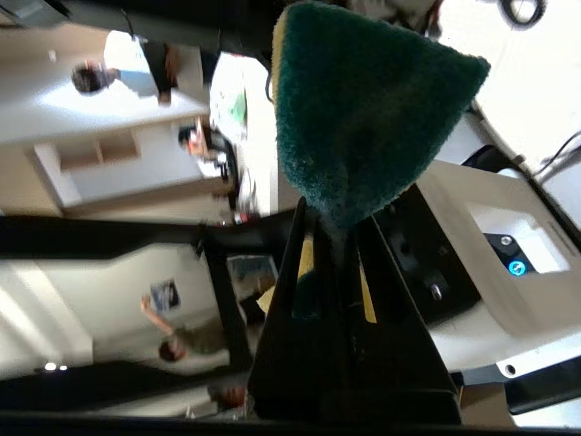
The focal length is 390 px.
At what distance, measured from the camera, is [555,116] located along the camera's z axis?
109.4 cm

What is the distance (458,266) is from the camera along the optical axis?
225mm

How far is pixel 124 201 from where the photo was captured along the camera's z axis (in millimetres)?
3605

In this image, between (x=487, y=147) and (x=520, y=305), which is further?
(x=487, y=147)

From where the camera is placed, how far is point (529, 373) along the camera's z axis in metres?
0.401

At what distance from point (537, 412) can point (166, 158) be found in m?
5.014

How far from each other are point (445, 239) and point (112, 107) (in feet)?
11.077

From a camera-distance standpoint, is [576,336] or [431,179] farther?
[576,336]

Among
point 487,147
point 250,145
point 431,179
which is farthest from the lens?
point 250,145

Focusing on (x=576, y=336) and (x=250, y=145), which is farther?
(x=250, y=145)

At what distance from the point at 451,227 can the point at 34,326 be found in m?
3.961

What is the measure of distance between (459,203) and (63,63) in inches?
135.92

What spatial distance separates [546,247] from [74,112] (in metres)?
3.321

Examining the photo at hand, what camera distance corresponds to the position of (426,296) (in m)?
0.224

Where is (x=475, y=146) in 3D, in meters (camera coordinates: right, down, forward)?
(0.218, -0.084, 0.457)

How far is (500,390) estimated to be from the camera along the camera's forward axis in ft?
1.319

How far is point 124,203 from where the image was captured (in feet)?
11.827

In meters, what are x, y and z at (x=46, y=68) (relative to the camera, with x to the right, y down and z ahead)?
(-1.856, -1.137, 2.963)

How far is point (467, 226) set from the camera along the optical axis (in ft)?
0.853

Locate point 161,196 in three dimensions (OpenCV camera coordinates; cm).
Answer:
(-122.7, -20.8, 371.0)

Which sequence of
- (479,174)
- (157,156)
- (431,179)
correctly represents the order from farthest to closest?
1. (157,156)
2. (479,174)
3. (431,179)

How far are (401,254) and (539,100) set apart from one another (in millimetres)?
1184

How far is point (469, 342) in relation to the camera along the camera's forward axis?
23.1 centimetres
